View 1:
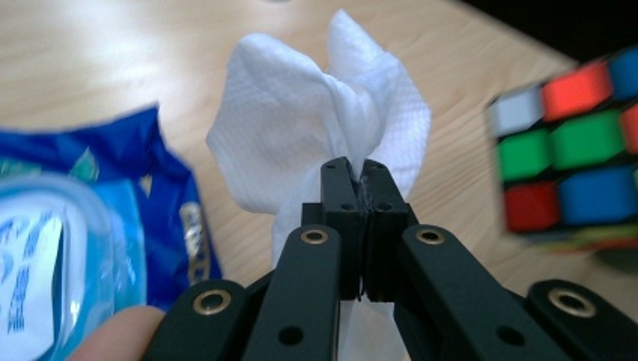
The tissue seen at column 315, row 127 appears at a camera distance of five inches.
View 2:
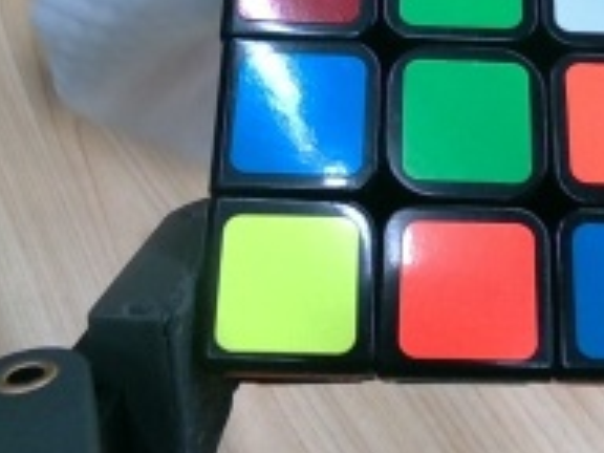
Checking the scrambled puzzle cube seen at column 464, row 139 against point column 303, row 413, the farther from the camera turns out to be point column 303, row 413.
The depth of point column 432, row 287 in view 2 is three inches.
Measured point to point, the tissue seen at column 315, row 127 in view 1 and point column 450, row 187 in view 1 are six inches apart.
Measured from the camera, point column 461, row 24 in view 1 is seventeen inches away.
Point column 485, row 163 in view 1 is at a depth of ten inches.
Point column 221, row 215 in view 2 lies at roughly three inches from the camera.
